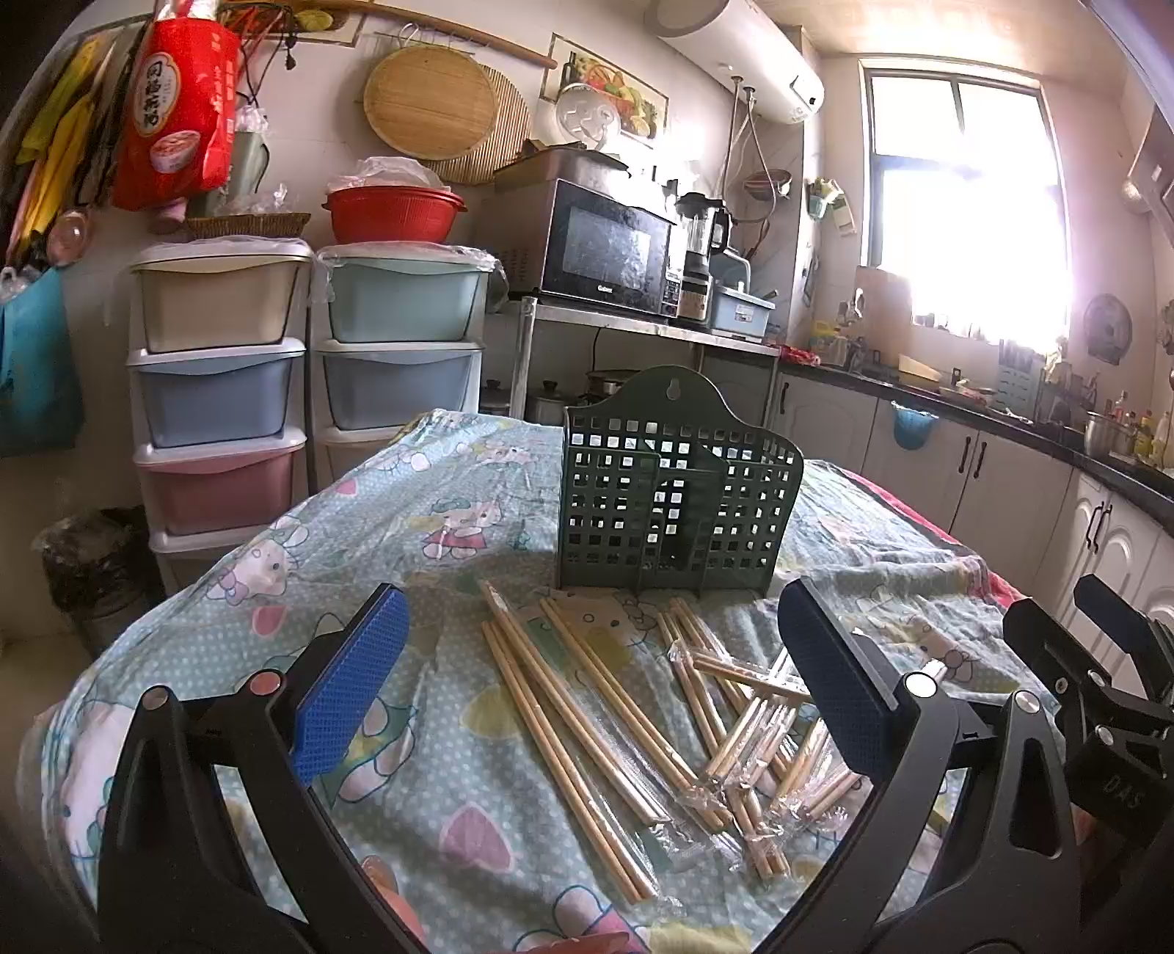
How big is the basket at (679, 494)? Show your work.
Real span ~ 17.4 cm
Edges: (675, 588), (689, 369)
Apparent span = sqrt((689 - 675)**2 + (588 - 369)**2) = 219 px
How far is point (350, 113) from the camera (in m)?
0.720
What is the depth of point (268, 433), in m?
0.650
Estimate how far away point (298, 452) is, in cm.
72.5
